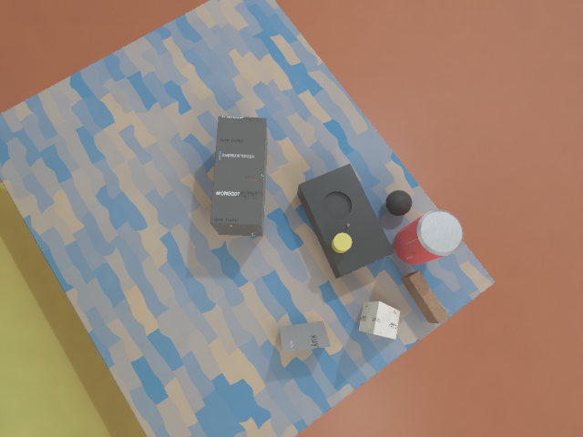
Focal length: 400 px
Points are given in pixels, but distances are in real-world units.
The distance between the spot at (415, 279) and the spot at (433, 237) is 0.093 m.
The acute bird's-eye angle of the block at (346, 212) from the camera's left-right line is 66 deg.
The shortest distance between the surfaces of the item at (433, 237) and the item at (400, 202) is 0.019 m.
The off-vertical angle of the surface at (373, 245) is 90 deg.
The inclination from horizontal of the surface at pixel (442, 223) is 0 deg.
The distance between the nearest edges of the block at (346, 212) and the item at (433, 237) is 0.018 m.
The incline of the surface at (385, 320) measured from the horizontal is 59 deg.
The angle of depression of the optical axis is 77 deg.
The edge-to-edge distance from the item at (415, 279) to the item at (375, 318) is 0.029 m.
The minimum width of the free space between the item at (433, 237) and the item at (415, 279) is 0.014 m.
